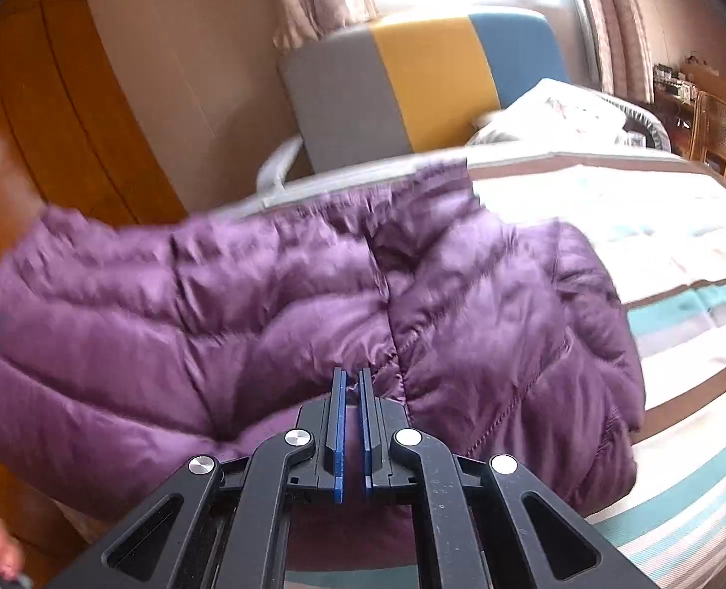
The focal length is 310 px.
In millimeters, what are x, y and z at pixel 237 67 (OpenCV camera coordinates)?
(-567, -1067, 1050)

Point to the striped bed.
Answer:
[676,249]

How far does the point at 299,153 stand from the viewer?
1043 mm

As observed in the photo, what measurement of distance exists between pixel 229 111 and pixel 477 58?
1.133 m

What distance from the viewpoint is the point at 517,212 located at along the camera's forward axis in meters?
0.271

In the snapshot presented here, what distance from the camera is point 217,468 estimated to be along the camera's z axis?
6.2 cm

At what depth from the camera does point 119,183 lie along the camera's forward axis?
108.1 centimetres

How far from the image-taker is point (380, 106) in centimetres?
92.5

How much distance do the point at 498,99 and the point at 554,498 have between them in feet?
3.906

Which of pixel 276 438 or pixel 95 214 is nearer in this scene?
pixel 276 438

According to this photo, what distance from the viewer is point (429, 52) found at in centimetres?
80.2

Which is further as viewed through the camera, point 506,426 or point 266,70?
point 266,70

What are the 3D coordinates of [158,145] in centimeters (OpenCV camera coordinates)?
(-113.3, -85.1, 129.2)

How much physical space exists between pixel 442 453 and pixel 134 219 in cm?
167.0

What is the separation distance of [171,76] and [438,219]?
5.549 ft

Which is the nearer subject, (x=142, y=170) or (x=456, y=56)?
(x=456, y=56)

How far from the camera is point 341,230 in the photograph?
23.2 centimetres

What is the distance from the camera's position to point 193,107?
1.170 m
